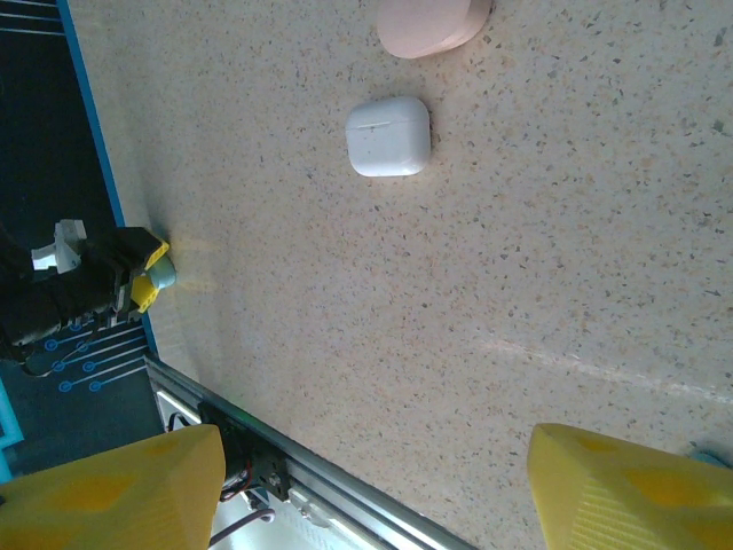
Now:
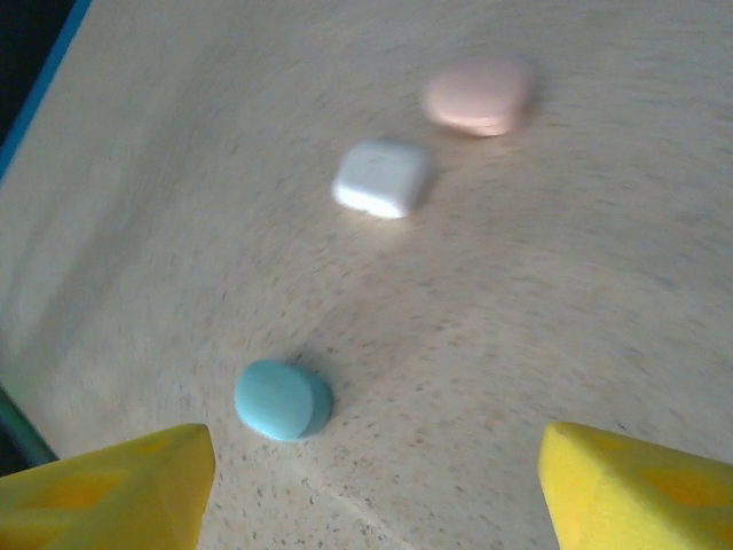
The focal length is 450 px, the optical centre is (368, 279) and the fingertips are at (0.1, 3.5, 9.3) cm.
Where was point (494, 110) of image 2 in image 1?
[453, 23]
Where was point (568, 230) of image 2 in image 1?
[587, 112]
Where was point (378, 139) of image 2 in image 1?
[365, 100]
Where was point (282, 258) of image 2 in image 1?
[348, 242]
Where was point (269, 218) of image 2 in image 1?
[320, 211]
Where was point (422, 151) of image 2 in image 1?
[408, 100]
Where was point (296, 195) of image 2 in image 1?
[328, 181]
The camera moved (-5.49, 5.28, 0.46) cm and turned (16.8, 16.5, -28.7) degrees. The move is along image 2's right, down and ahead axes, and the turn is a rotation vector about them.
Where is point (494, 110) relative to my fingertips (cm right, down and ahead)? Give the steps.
In image 1: (453, 23)
Lens distortion: small
Corrected for the turn = (453, 23) rotated by (-16.8, -16.5, 28.7) degrees = (392, 210)
Parallax in x = 392 − 494 = -102 px
Pixels from centre = 392 − 368 = 24 px
Depth = (focal length × move right − pixels from centre × move ahead) / parallax = (450 × (-5.49) − 24 × 0.46) / (-102) = (-2470.5 − 11.04) / (-102) = -2481.54 / (-102) = 24.3 cm
Right of the camera = (x − centre x) × depth / focal length = (494 − 368) × 24.3 / 450 = 6.8 cm
Down from the camera = (y − centre y) × depth / focal length = (110 − 279) × 24.3 / 450 = -9.1 cm
Offset = (right, down, depth) − fingertips = (6.8, -9.1, 24.3) − (0.1, 3.5, 9.3) = (6.7, -12.6, 15.0) cm
Between the fingers? no
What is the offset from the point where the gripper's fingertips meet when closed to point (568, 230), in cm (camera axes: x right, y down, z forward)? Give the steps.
In image 1: (587, 112)
Lens distortion: small
Corrected for the turn = (587, 112) rotated by (-16.8, -16.5, 28.7) degrees = (458, 334)
Parallax in x = 458 − 568 = -110 px
Pixels from centre = 458 − 368 = 90 px
Depth = (focal length × move right − pixels from centre × move ahead) / parallax = (450 × (-5.49) − 90 × 0.46) / (-110) = (-2470.5 − 41.4) / (-110) = -2511.9 / (-110) = 22.8 cm
Right of the camera = (x − centre x) × depth / focal length = (568 − 368) × 22.8 / 450 = 10.1 cm
Down from the camera = (y − centre y) × depth / focal length = (230 − 279) × 22.8 / 450 = -2.5 cm
Offset = (right, down, depth) − fingertips = (10.1, -2.5, 22.8) − (0.1, 3.5, 9.3) = (10.0, -6.0, 13.5) cm
Between the fingers? no
